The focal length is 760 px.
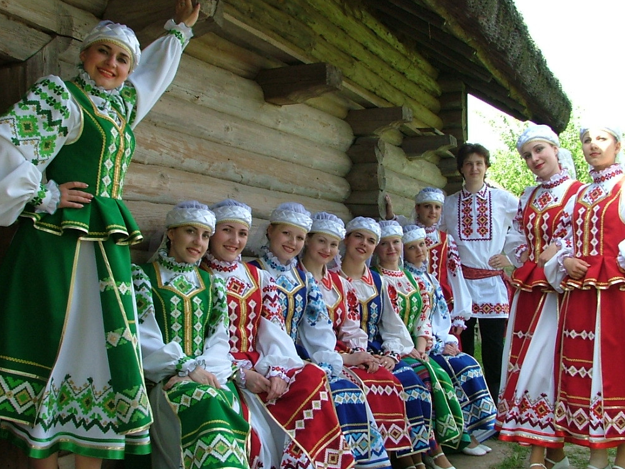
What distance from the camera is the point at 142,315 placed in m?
3.12

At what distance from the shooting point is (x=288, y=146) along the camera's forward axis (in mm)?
4774

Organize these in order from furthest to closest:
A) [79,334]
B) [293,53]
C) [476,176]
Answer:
[476,176] → [293,53] → [79,334]

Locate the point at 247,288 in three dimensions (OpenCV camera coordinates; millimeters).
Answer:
(-311, 259, 3643)

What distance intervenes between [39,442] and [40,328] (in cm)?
38

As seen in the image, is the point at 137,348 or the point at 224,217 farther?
the point at 224,217

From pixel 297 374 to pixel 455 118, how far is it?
429cm

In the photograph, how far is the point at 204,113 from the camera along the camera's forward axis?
402 cm

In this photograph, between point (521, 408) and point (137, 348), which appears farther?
point (521, 408)

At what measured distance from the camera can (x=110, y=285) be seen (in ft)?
8.79

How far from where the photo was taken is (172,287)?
3.25 m

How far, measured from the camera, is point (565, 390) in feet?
12.5

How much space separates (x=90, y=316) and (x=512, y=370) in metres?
2.36

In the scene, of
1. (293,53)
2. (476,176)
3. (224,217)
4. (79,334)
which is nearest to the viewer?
(79,334)

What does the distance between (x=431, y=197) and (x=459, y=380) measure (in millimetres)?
1327

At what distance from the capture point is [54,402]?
257 centimetres

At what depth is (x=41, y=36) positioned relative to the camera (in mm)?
3023

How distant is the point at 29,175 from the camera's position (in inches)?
97.6

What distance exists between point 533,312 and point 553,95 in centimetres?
362

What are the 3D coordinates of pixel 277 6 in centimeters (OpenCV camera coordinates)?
(-20, -134, 450)

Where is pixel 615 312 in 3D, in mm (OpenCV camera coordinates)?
(1505, 386, 3733)

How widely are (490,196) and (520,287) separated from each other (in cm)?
160

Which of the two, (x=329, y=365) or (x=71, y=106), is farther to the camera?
(x=329, y=365)
